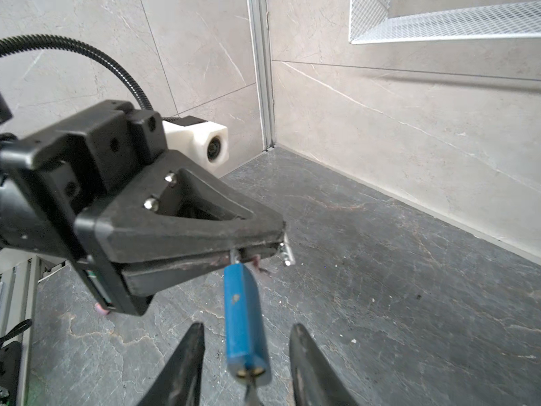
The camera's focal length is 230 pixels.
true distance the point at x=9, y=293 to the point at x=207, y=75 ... 64.8cm.
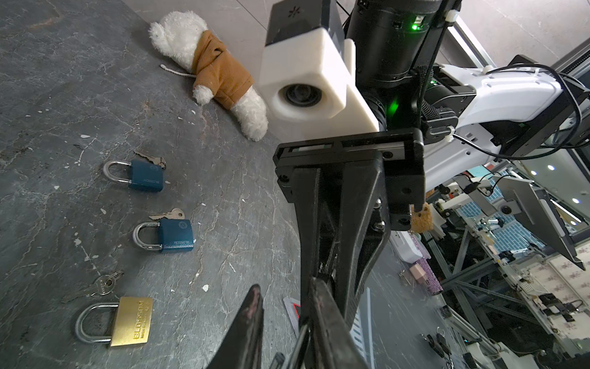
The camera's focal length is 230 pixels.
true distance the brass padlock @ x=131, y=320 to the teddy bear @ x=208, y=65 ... 45.8cm.
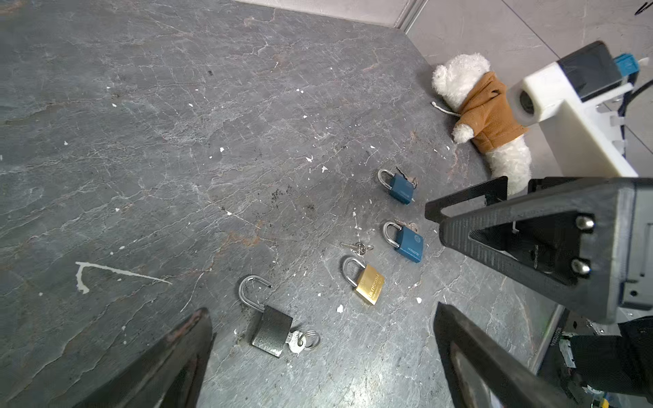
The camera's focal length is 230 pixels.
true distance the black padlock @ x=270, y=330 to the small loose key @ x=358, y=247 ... 13.5cm.
